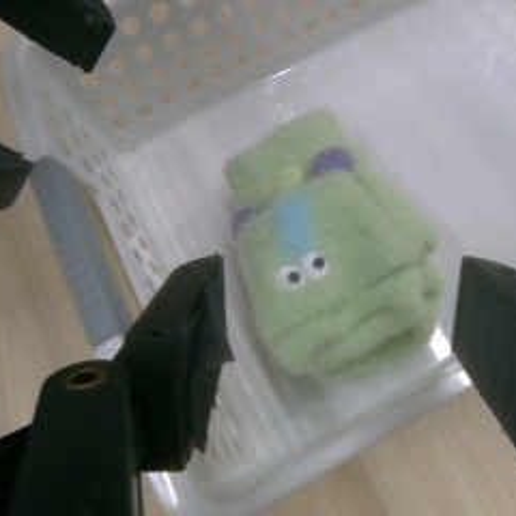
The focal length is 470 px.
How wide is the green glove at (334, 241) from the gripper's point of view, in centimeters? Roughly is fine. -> 8 cm
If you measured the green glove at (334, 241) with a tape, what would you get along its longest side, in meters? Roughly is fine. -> 0.12 m
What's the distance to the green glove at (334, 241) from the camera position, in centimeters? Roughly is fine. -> 19 cm
